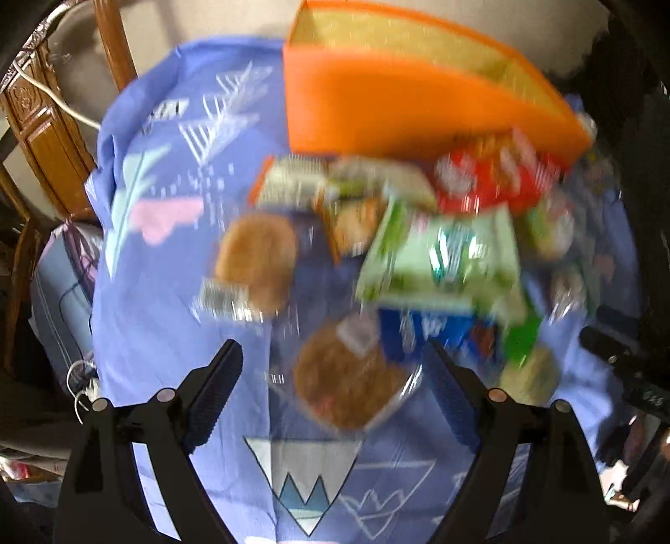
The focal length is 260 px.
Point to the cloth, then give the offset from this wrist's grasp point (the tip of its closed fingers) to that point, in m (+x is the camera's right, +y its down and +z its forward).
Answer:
(176,293), offset (-0.131, -0.020, 0.059)

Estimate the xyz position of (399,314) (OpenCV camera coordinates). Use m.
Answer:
(0.043, 0.025, 0.157)

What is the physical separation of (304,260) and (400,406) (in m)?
0.14

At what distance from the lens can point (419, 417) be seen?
174mm

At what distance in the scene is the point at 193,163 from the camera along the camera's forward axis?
0.23m

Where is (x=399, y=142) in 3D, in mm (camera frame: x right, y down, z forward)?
(64, -125, 214)

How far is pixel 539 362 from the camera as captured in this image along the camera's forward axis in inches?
5.92

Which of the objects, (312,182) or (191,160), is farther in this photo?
(191,160)

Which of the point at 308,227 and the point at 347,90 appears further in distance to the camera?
the point at 308,227

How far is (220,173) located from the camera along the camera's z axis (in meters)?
0.23

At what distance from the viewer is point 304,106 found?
0.17 meters

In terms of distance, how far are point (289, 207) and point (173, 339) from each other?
0.493 ft

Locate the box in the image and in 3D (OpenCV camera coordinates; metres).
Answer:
(376,109), at (0.036, -0.135, 0.175)

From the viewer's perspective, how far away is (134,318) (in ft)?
0.59

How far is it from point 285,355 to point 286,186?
5.36 inches

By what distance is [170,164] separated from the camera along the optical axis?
226 millimetres

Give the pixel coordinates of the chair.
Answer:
[50,138]

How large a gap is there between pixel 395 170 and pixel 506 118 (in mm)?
129

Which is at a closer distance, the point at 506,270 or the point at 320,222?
the point at 506,270

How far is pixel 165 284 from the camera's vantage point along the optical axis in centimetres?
19.1
